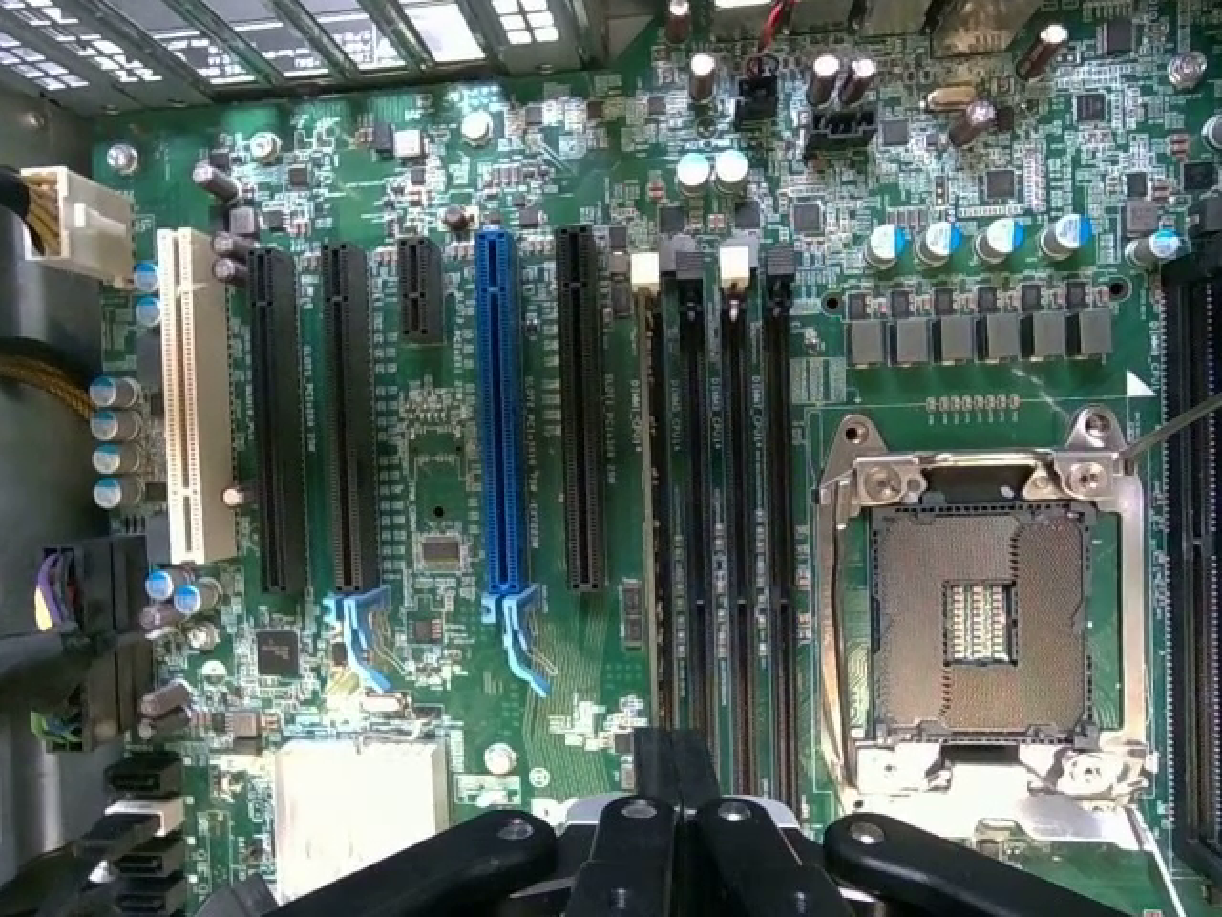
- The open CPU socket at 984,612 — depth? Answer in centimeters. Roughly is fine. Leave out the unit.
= 18
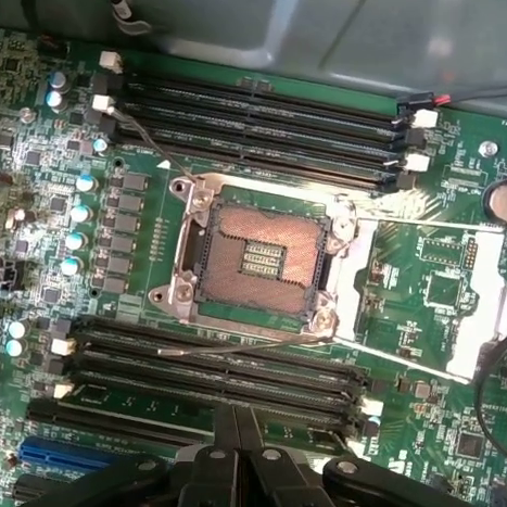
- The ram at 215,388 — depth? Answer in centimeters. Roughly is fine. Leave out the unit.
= 21
